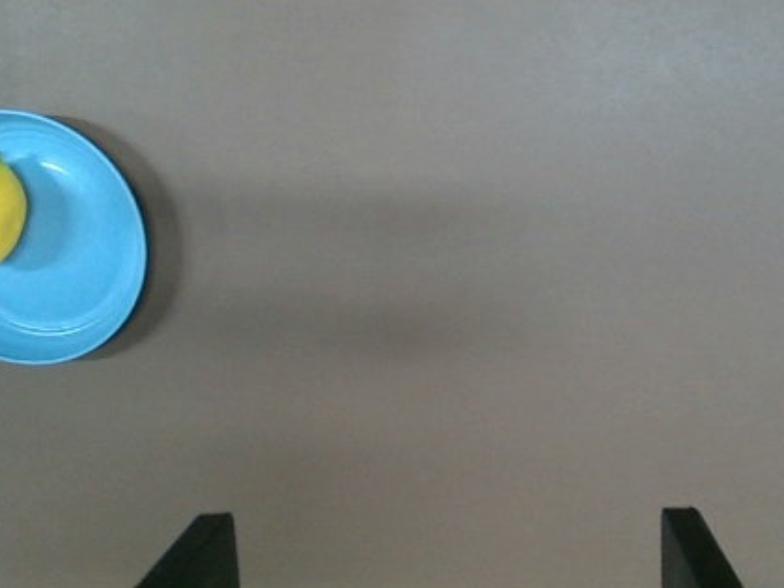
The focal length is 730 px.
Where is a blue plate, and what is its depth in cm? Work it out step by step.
Pixel: (49, 305)
Opposite edges: (22, 112), (22, 363)
Span in pixels = 363 − 112 = 251 px
Actual span ≈ 19.8 cm
Depth = focal length × actual span ÷ span in pixels = 730 × 19.8 ÷ 251 = 57.6 cm
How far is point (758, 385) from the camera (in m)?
0.573
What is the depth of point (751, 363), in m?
0.569
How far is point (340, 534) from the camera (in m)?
0.614
